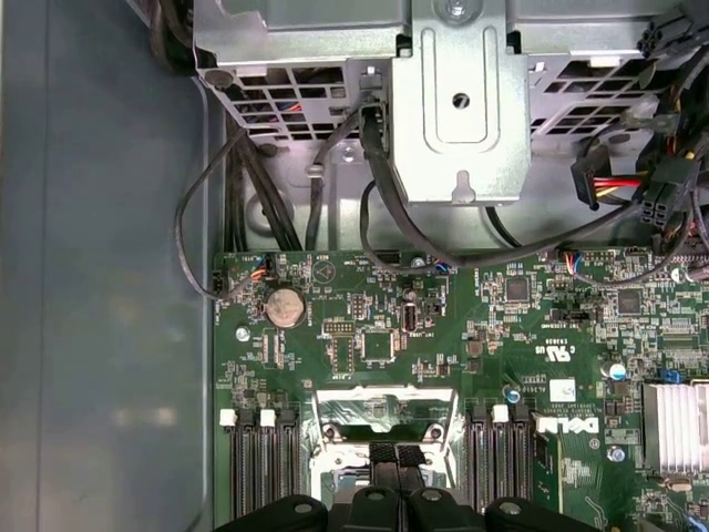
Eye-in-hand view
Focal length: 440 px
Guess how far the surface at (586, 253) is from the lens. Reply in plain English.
The depth of the surface at (586, 253) is 0.231 m.

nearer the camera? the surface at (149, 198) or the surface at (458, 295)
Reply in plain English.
In this photo, of the surface at (149, 198) and the surface at (458, 295), the one closer to the camera is the surface at (149, 198).

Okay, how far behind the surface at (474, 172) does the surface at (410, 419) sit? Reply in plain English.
The distance from the camera to the surface at (410, 419) exceeds that to the surface at (474, 172) by 0.077 m.

